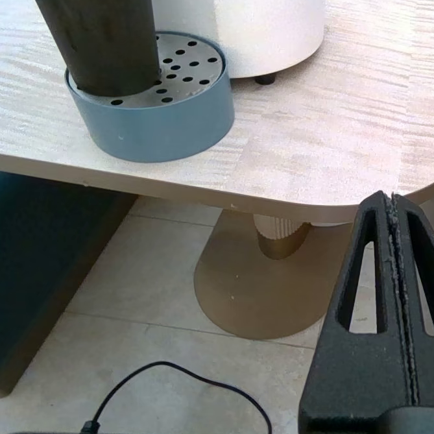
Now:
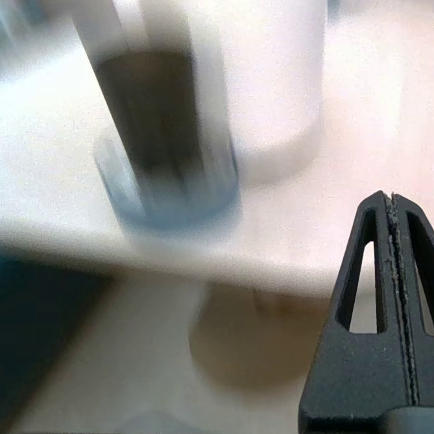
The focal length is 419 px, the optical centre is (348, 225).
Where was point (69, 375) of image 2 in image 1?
[75, 322]
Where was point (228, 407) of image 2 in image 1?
[235, 354]
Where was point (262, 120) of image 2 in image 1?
[258, 33]
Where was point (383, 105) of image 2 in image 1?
[395, 25]
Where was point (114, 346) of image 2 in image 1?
[119, 295]
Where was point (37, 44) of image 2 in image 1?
out of view
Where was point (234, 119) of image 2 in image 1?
[225, 32]
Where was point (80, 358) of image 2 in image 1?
[85, 306]
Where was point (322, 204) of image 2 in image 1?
[328, 131]
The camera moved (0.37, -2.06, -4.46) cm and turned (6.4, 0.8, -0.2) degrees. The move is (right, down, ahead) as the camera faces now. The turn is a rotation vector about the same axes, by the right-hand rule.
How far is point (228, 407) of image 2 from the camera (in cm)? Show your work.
In image 1: (235, 354)
Lens distortion: small
Corrected for the turn = (235, 354) rotated by (-6.4, -0.8, 0.2) degrees = (223, 408)
Parallax in x = 223 - 228 = -5 px, too small to triangulate
Depth by eye ≈ 98.4 cm
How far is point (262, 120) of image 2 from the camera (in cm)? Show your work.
In image 1: (258, 33)
Lens distortion: small
Corrected for the turn = (258, 33) rotated by (-6.4, -0.8, 0.2) degrees = (256, 86)
Parallax in y = 86 - 120 = -34 px
Pixels from centre = 86 - 225 = -139 px
Depth = (focal length × move down - pixels from centre × move ahead) / parallax = (419 × (-2.06) - (-139) × (-4.46)) / (-34) = (-863.14 - 619.94) / (-34) = -1483.08 / (-34) = 43.6 cm
